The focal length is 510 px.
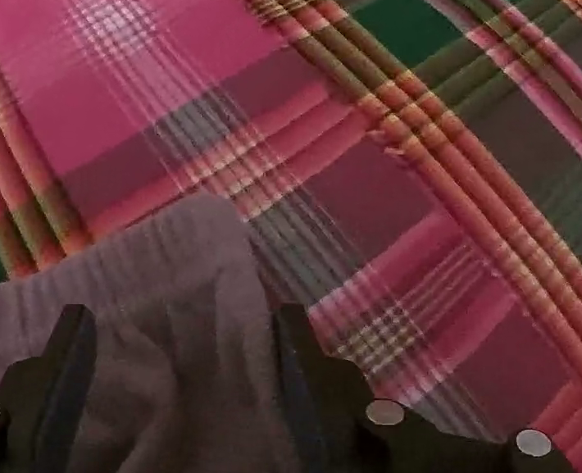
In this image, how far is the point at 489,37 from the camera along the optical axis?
19.8 centimetres

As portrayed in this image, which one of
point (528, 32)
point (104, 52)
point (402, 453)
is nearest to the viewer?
point (402, 453)

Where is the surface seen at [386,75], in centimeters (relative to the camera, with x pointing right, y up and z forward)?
(3.8, 6.0, 18.4)

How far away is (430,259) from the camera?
16.1cm

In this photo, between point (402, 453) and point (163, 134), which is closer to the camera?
point (402, 453)

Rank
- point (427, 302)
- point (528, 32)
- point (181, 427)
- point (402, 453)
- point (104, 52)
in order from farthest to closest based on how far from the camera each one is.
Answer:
1. point (528, 32)
2. point (104, 52)
3. point (427, 302)
4. point (181, 427)
5. point (402, 453)

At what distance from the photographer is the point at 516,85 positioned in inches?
7.47

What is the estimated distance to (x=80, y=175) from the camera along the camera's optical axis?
0.526 ft

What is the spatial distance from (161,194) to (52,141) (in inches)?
1.86

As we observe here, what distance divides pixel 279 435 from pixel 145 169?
9.5 centimetres

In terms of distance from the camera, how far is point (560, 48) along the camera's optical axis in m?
0.20

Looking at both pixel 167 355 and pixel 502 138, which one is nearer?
pixel 167 355

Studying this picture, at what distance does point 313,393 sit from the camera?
0.300ft

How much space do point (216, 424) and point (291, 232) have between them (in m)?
0.06

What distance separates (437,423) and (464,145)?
0.10 m

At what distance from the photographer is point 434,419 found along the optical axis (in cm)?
14.4

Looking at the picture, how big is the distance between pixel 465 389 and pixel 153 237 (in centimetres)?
10.8

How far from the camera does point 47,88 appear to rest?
17.1 cm

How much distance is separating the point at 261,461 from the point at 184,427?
0.02 metres

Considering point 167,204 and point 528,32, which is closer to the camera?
point 167,204

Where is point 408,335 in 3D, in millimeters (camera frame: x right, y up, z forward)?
(37, -31, 152)

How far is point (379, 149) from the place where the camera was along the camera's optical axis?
17.3 centimetres

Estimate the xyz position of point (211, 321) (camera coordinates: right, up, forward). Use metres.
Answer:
(-0.022, -0.025, 0.145)
